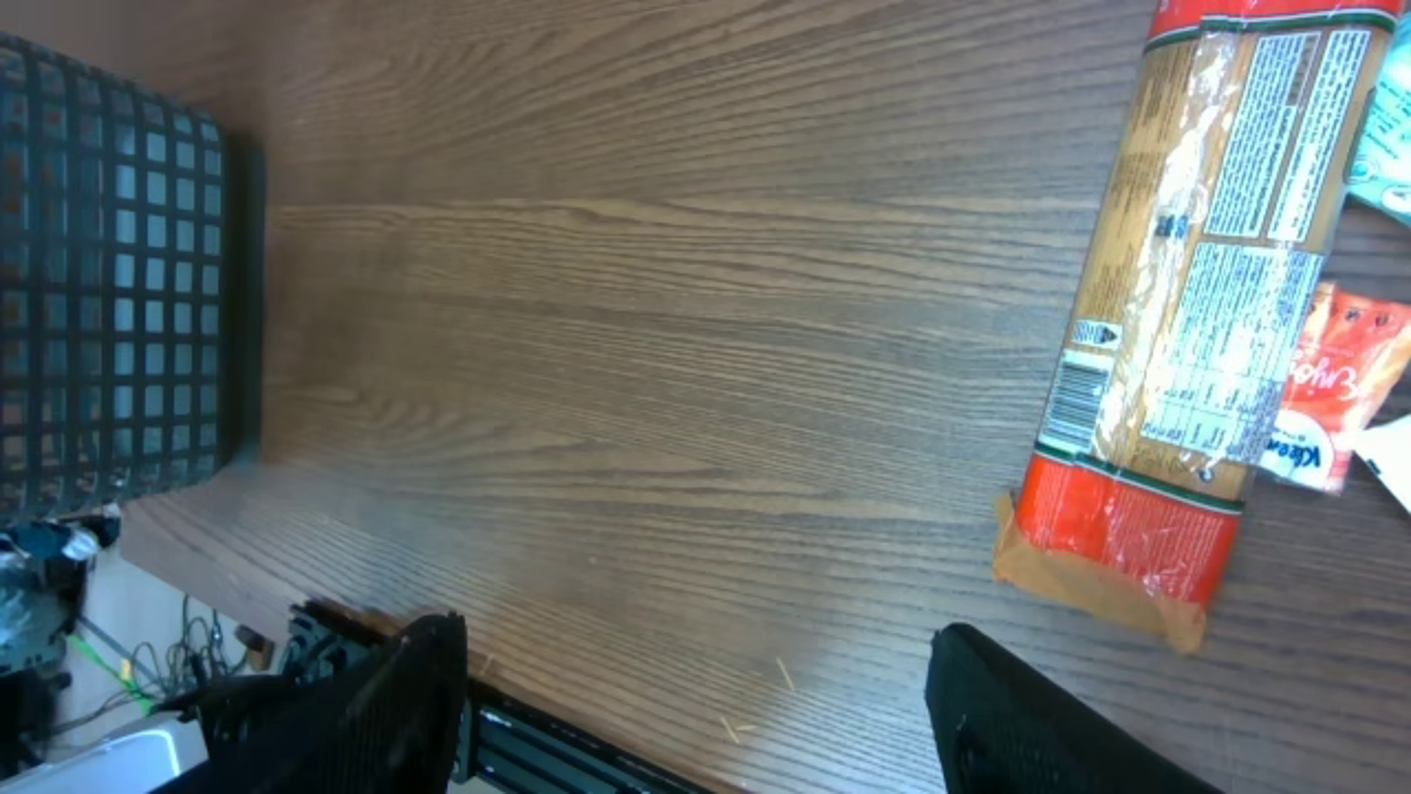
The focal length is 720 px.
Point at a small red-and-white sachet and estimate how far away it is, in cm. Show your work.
Pixel: (1334, 384)
Edges: (1309, 488), (1371, 297)
Span in pixels = sqrt((1371 - 1309)^2 + (488 - 297)^2) = 201 px
Actual span ≈ 7.5 cm
Distance from the camera = focal length * actual span / span in pixels = 720 * 7.5 / 201 = 26.9 cm
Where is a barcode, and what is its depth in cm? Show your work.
Pixel: (1074, 398)
Edges: (1063, 448), (1088, 354)
Span in pixels = sqrt((1088 - 1063)^2 + (448 - 354)^2) = 97 px
Actual span ≈ 4.2 cm
Distance from the camera = focal length * actual span / span in pixels = 720 * 4.2 / 97 = 31.2 cm
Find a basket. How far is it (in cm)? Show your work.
Pixel: (111, 290)
Edges: (131, 82), (131, 497)
Span in pixels = 497 - 82 = 415 px
Actual span ≈ 35.1 cm
Distance from the camera = focal length * actual span / span in pixels = 720 * 35.1 / 415 = 60.9 cm
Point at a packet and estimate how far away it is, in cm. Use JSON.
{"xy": [1202, 312], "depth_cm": 28.0}
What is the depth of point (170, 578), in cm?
80.6
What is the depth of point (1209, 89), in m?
0.28
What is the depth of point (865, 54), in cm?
39.1
